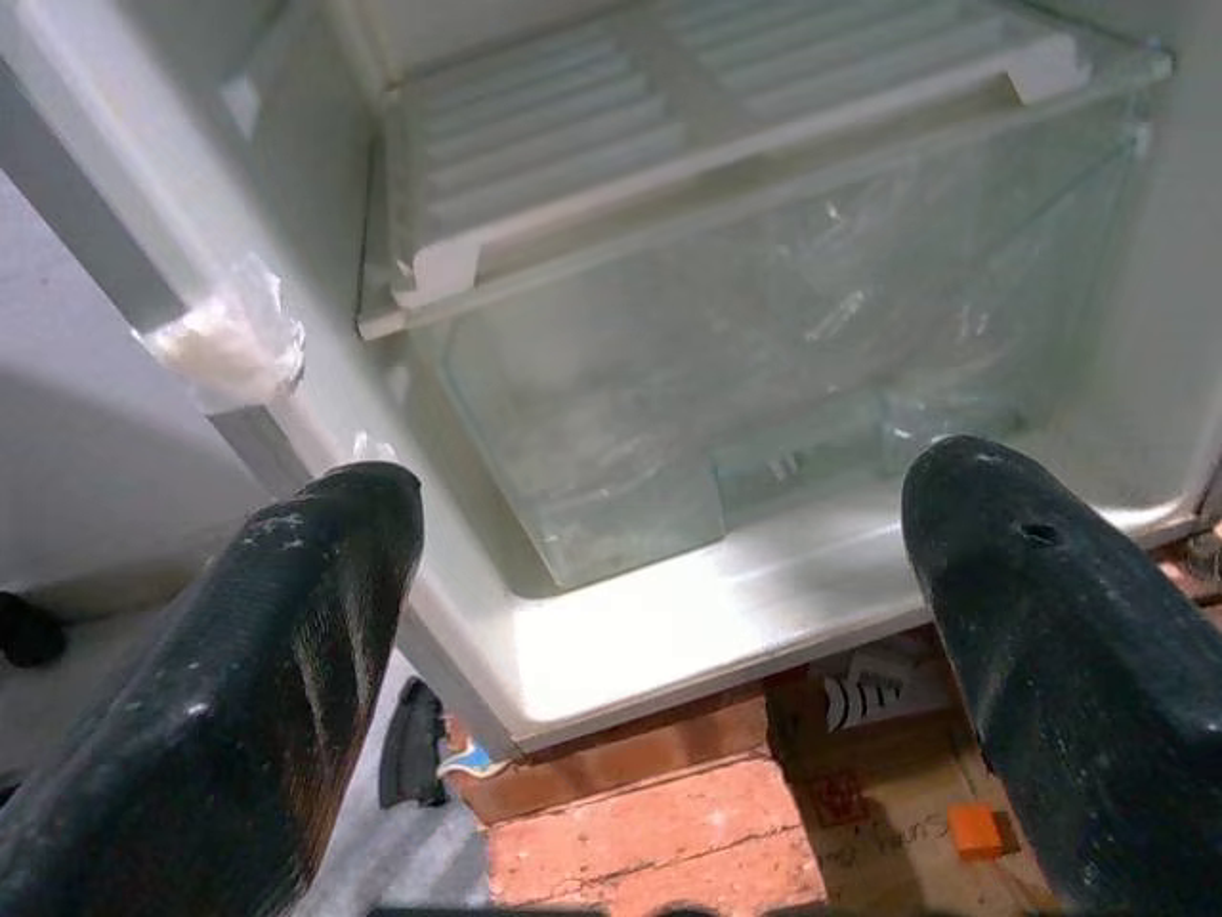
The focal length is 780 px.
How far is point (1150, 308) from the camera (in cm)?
39.9
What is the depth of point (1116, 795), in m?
0.063
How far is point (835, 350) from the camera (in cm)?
41.6
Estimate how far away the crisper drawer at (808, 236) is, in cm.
36.1
